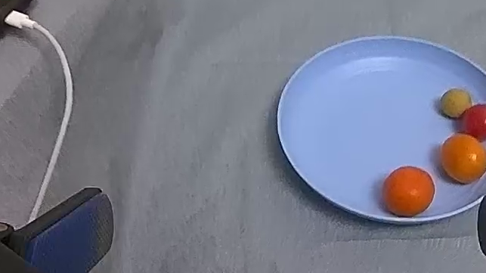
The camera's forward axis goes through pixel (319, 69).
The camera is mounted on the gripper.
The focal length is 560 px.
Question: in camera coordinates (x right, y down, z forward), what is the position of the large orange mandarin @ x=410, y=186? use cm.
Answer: [7.8, 9.0, 39.0]

